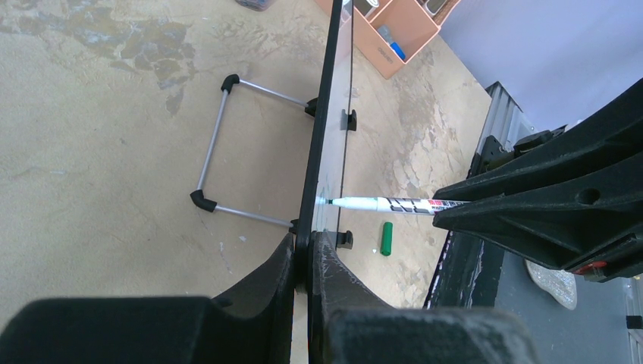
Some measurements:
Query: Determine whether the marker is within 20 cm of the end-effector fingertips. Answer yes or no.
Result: Yes.
